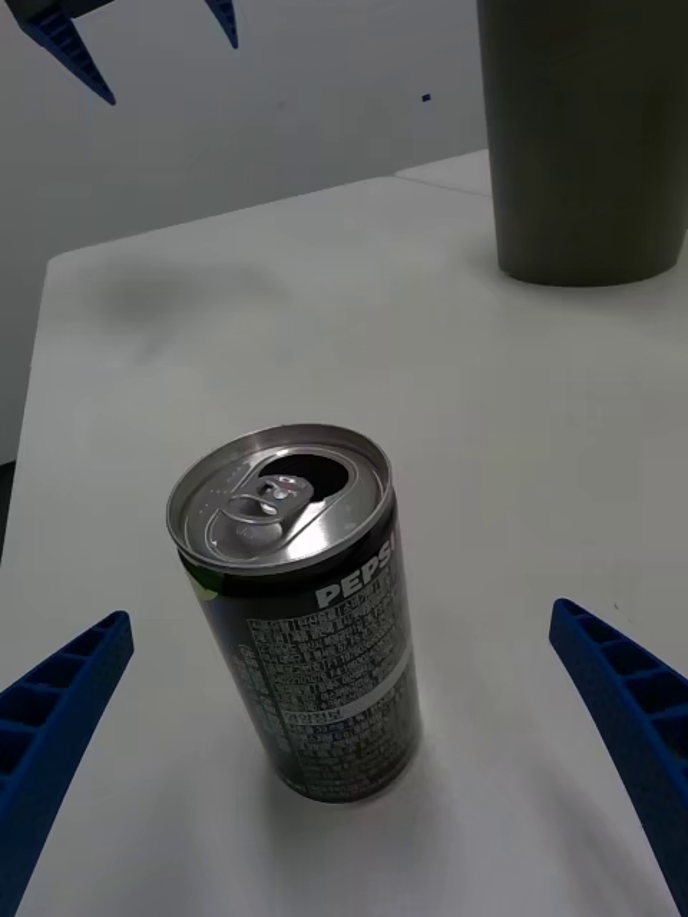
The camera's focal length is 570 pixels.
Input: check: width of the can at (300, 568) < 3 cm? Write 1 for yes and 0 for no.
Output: 0
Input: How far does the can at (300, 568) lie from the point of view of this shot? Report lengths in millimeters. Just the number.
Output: 106
